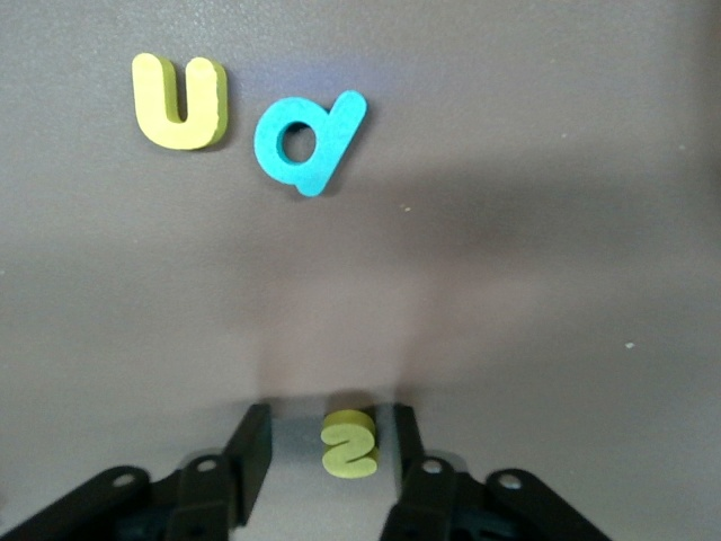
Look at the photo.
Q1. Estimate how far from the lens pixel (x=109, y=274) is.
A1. Roughly 5.7 in.

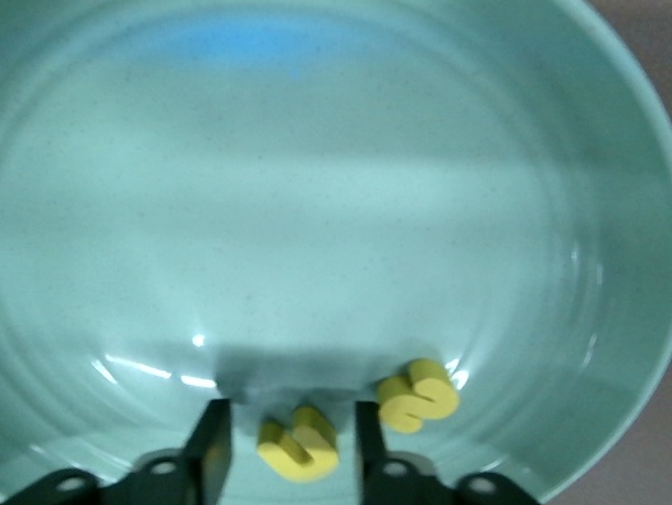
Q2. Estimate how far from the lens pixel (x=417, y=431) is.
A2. Roughly 6.3 in.

